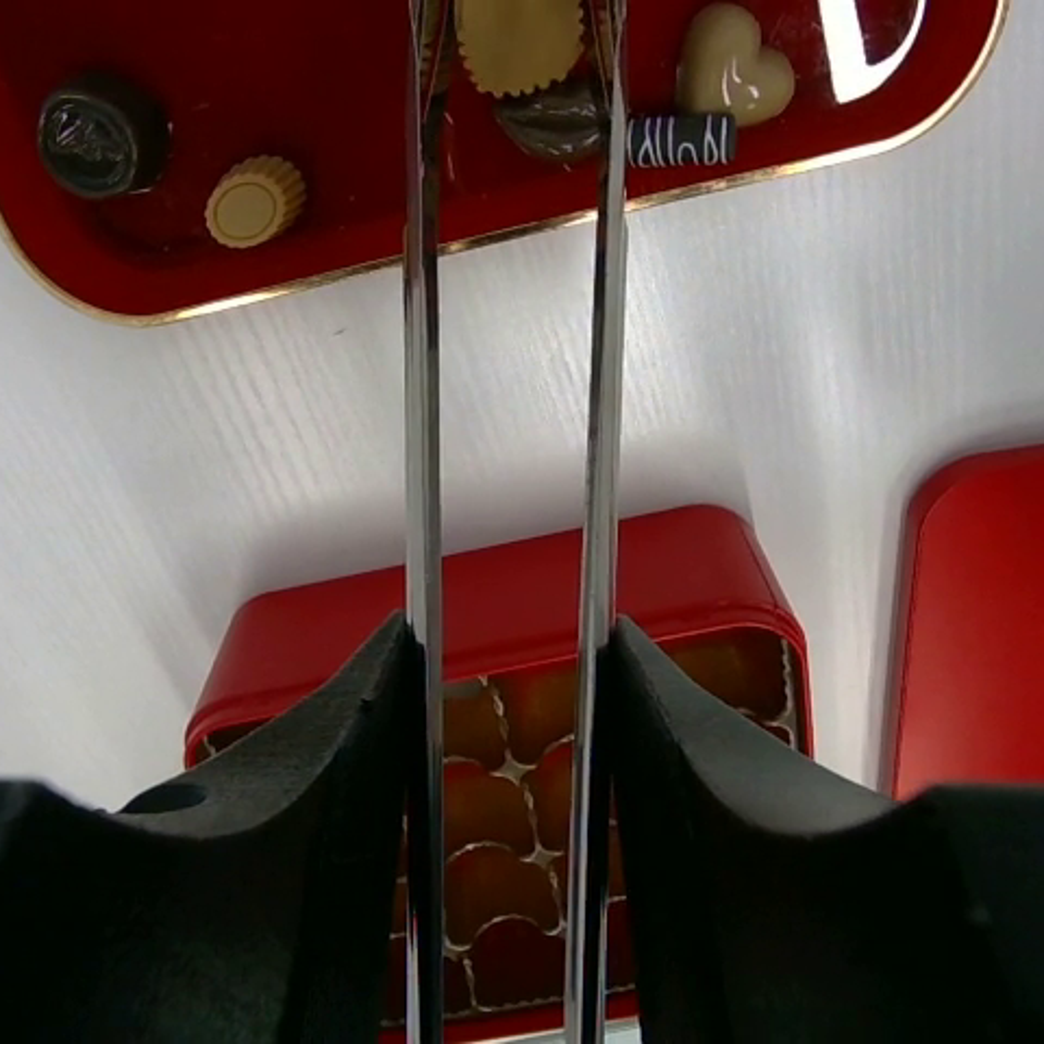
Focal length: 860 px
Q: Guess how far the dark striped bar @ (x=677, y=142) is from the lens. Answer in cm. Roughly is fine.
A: 20
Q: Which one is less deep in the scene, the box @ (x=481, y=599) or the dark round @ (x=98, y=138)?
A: dark round
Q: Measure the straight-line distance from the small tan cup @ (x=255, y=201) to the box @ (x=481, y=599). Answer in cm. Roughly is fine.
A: 12
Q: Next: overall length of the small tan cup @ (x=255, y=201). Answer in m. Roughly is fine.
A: 0.03
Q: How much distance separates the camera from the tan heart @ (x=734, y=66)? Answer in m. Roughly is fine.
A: 0.20
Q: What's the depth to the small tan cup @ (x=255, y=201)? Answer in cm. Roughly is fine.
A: 20
